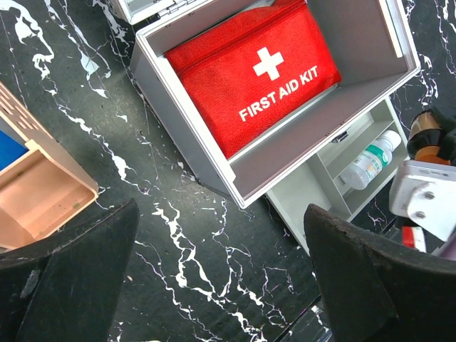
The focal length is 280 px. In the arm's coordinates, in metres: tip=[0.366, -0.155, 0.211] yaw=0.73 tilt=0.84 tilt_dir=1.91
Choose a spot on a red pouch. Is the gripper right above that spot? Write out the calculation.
Red pouch: at (261, 63)
Going straight down, the gripper lands at: (156, 172)
Error right in the image ~ 0.113 m
Error up in the image ~ 0.125 m
Image right, in the arm's axes = (cos(yaw), sin(yaw)) = (cos(0.73), sin(0.73)) = (0.745, 0.667)
Image up, in the arm's axes = (-sin(yaw), cos(yaw)) = (-0.667, 0.745)
Move = error right * image right + error up * image up = 0.113 * (0.745, 0.667) + 0.125 * (-0.667, 0.745) = (0.001, 0.168) m
New position = tip + move = (0.366, -0.155) + (0.001, 0.168) = (0.367, 0.013) m
Distance to move = sqrt(0.001**2 + 0.168**2) = 0.168 m
Lined up (within 0.02 m)? 0.168 >= 0.02, so no
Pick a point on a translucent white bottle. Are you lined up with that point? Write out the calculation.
Translucent white bottle: at (375, 157)
Going straight down, the gripper lands at: (156, 172)
Error right in the image ~ 0.297 m
Error up in the image ~ 0.016 m
Image right, in the arm's axes = (cos(yaw), sin(yaw)) = (cos(0.73), sin(0.73)) = (0.745, 0.667)
Image up, in the arm's axes = (-sin(yaw), cos(yaw)) = (-0.667, 0.745)
Move = error right * image right + error up * image up = 0.297 * (0.745, 0.667) + 0.016 * (-0.667, 0.745) = (0.211, 0.210) m
New position = tip + move = (0.366, -0.155) + (0.211, 0.210) = (0.577, 0.055) m
Distance to move = sqrt(0.211**2 + 0.210**2) = 0.298 m
Lined up (within 0.02 m)? 0.298 >= 0.02, so no
